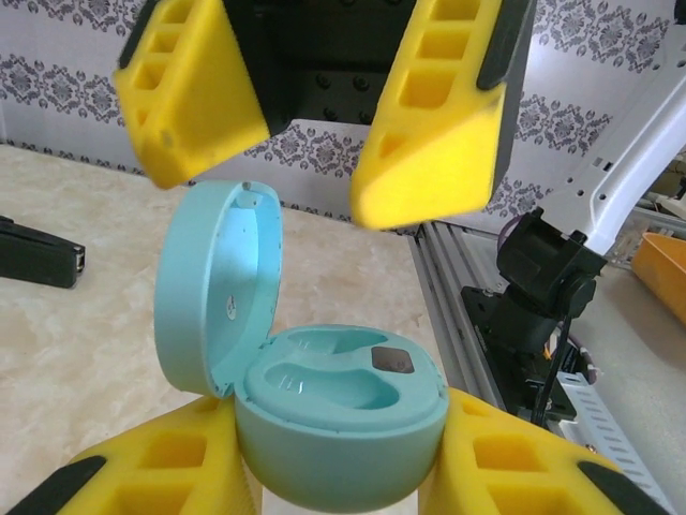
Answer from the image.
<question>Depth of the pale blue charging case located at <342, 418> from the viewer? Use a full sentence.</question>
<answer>The range from the camera to the pale blue charging case located at <342, 418> is 6.2 cm.</answer>
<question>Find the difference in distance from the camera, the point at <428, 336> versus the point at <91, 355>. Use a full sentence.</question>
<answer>Taking the point at <91, 355> as the reference, the point at <428, 336> is farther away by 12.3 cm.</answer>
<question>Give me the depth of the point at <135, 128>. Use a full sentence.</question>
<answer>The point at <135, 128> has a depth from the camera of 11.7 cm.</answer>
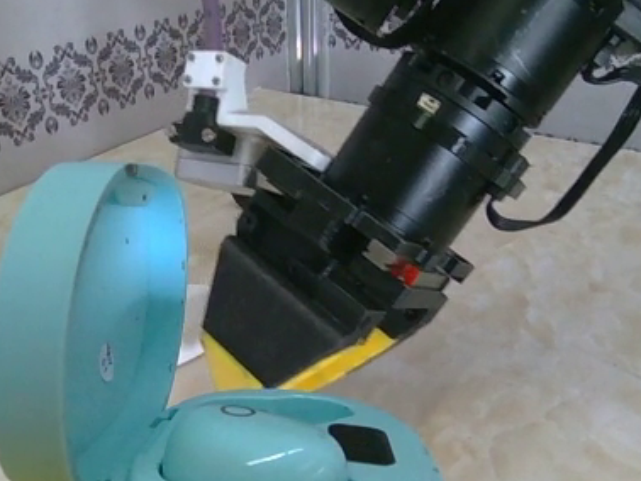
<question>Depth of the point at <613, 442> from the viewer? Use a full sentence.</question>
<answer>The range from the camera to the point at <613, 442> is 29.8 cm.</answer>
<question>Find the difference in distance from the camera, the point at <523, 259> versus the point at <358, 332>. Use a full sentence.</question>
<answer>Taking the point at <358, 332> as the reference, the point at <523, 259> is farther away by 21.6 cm.</answer>
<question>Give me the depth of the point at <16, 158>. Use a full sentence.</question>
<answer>The point at <16, 158> has a depth from the camera of 55.5 cm.</answer>
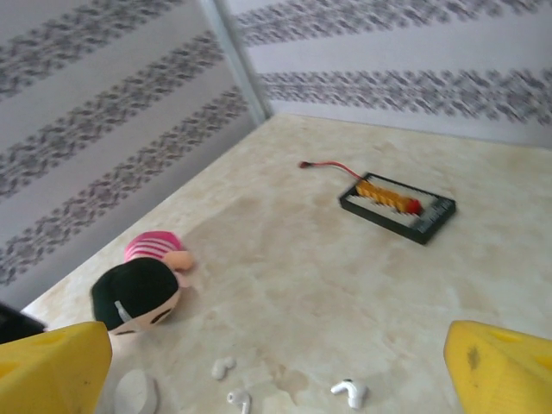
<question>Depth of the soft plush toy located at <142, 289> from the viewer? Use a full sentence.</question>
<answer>The range from the camera to the soft plush toy located at <142, 289> is 42.1 cm.</answer>
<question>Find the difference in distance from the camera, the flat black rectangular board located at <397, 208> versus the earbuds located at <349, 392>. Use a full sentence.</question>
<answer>Taking the earbuds located at <349, 392> as the reference, the flat black rectangular board located at <397, 208> is farther away by 13.4 cm.</answer>
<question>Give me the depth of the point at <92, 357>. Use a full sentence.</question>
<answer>The point at <92, 357> has a depth from the camera of 8.6 cm.</answer>
